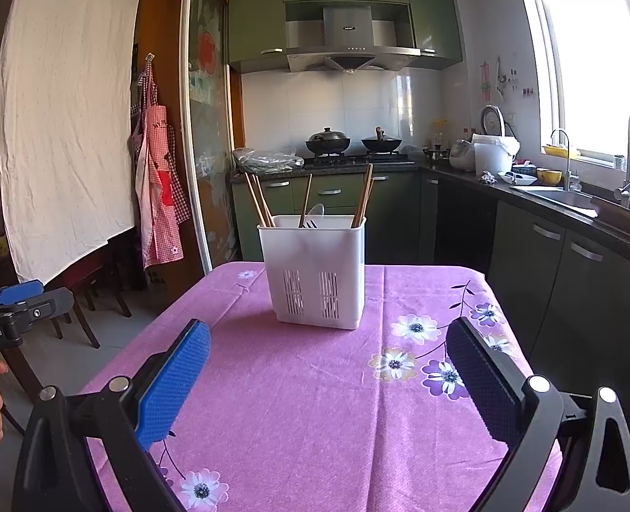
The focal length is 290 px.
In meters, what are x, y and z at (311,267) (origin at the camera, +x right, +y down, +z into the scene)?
(-0.004, 0.015, 0.388)

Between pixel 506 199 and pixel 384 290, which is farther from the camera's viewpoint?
pixel 506 199

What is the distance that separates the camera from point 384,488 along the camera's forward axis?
0.189 metres

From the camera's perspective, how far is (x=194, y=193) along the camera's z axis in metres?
1.267

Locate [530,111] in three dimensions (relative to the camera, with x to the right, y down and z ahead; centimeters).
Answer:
(124.8, -82.7, 118.6)

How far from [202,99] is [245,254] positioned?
3.595 ft

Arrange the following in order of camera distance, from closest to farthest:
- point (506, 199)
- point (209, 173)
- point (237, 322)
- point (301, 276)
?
1. point (301, 276)
2. point (237, 322)
3. point (506, 199)
4. point (209, 173)

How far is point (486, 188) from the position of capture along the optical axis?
104.0 centimetres

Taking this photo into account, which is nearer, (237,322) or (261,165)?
(237,322)

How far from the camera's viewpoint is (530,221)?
78.2 cm

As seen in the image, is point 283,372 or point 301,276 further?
point 301,276

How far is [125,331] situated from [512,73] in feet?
9.699

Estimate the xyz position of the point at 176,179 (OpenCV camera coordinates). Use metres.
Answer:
(-0.667, -0.356, 1.247)

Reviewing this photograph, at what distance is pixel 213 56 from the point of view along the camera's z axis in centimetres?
144.4

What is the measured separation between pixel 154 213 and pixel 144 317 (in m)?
0.891

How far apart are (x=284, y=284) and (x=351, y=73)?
2.229 metres

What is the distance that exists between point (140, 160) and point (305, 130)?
54.87 inches

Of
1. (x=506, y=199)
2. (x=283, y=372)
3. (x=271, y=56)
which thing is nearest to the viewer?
(x=283, y=372)

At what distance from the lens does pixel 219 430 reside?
26.0 cm

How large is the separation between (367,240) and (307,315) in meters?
1.626

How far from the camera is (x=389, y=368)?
0.334 m

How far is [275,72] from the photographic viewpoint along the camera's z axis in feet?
6.554

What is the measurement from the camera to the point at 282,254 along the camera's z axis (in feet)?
1.293
